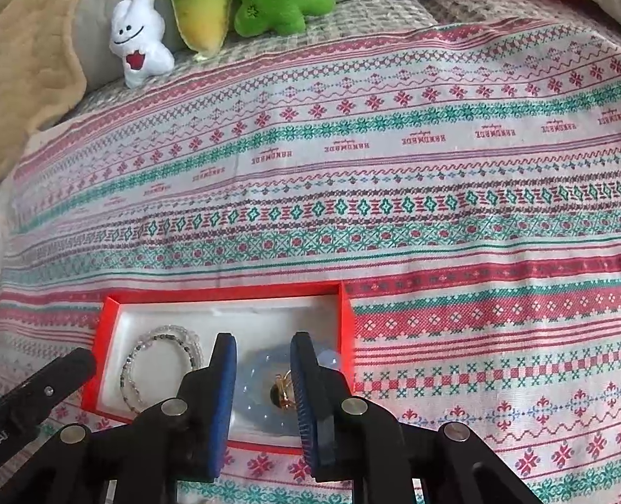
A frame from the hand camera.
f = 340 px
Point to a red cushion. There isn't a red cushion in this view.
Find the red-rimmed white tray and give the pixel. [224, 295]
